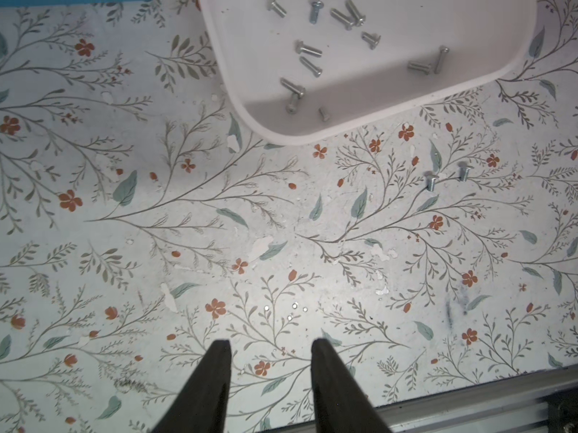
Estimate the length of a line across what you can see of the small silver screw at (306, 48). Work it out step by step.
Actual span ≈ 2.5 cm
Edge pixels: (295, 46), (321, 51)
Span in pixels = √((321 − 295)² + (51 − 46)²) = 26 px
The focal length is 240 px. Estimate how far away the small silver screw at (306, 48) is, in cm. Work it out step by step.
Depth = focal length × actual span / span in pixels = 240 × 2.5 / 26 = 23.1 cm
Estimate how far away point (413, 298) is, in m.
0.267
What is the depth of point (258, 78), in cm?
22.9
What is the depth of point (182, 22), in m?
0.221
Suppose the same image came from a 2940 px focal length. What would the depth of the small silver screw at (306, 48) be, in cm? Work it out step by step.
Depth = focal length × actual span / span in pixels = 2940 × 2.5 / 26 = 282.7 cm
